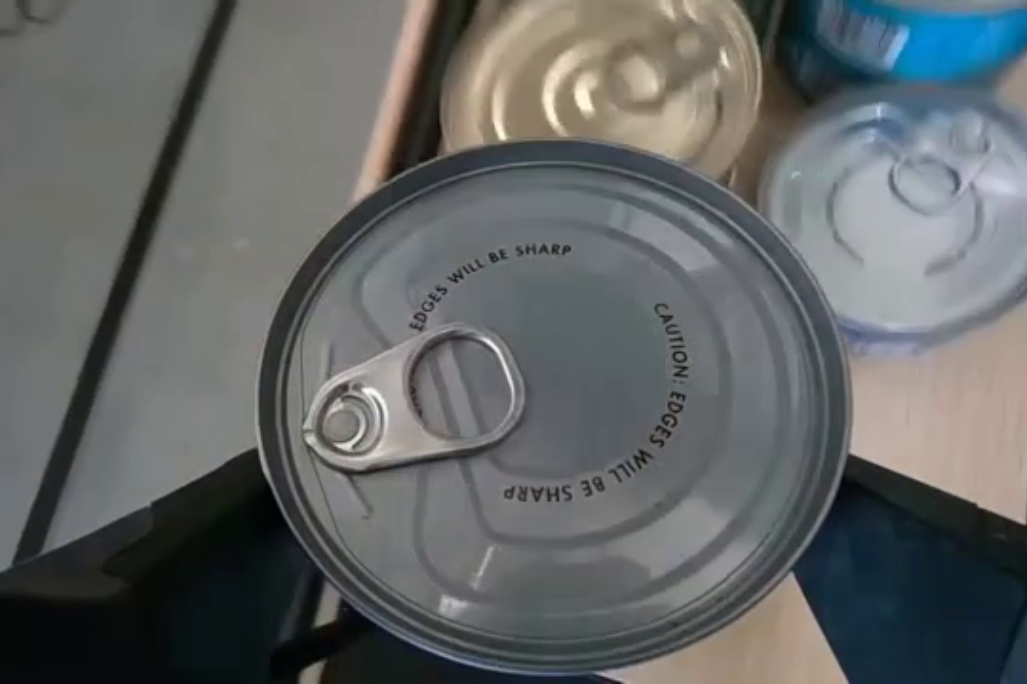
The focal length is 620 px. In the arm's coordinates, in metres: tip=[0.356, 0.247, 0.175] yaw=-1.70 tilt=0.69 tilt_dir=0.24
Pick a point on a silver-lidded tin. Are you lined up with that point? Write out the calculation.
Silver-lidded tin: at (554, 403)
Going straight down, the gripper lands at: (545, 455)
Error right in the picture ~ 0.007 m
Error up in the picture ~ 0.004 m
Picture right, in the arm's axes = (cos(yaw), sin(yaw)) = (cos(-1.70), sin(-1.70)) = (-0.129, -0.992)
Picture up, in the arm's axes = (-sin(yaw), cos(yaw)) = (0.992, -0.129)
Move = error right * picture right + error up * picture up = 0.007 * (-0.129, -0.992) + 0.004 * (0.992, -0.129) = (0.003, -0.007) m
Target = tip + move = (0.356, 0.247) + (0.003, -0.007) = (0.359, 0.240) m
Length of the move = sqrt(0.003**2 + (-0.007)**2) = 0.008 m
Lined up (within 0.02 m)? 0.008 < 0.02, so yes
